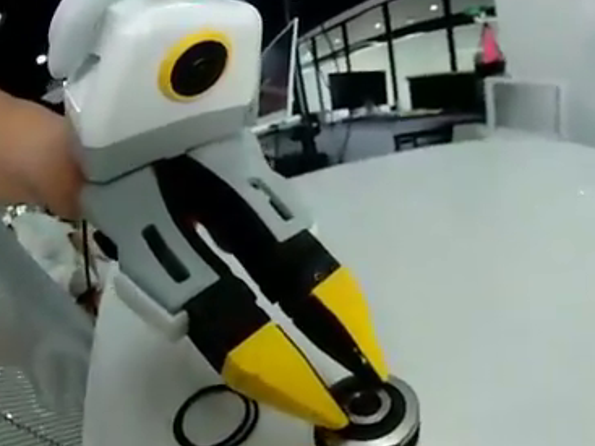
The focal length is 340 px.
What is the distance between the camera and point x=318, y=192?
The range from the camera to point x=318, y=192 is 528 mm.
From the viewpoint of this shot, is point x=143, y=88 under 63 mm away? Return a boolean.
False
Any idea how far point x=568, y=424 is from point x=459, y=12?
The straight-line distance between point x=568, y=424 and point x=459, y=12 is 3511 mm.
How much farther into the scene does point x=496, y=211 lie than point x=167, y=138?
Compared with point x=167, y=138, point x=496, y=211 is farther from the lens by 217 mm.
What is the depth value of point x=179, y=151?
The z-distance from the camera to point x=179, y=151 is 127 mm.
How far from the camera would you say point x=459, y=12 is?
In camera coordinates, point x=459, y=12 has a depth of 2557 mm.
